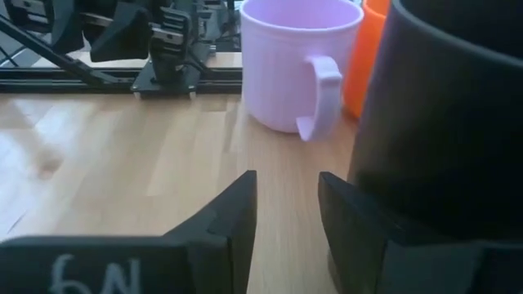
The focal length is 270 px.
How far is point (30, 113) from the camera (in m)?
0.475
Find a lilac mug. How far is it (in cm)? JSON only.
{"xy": [298, 60], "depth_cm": 16.4}
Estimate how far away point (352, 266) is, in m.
0.075
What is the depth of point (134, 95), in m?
0.522
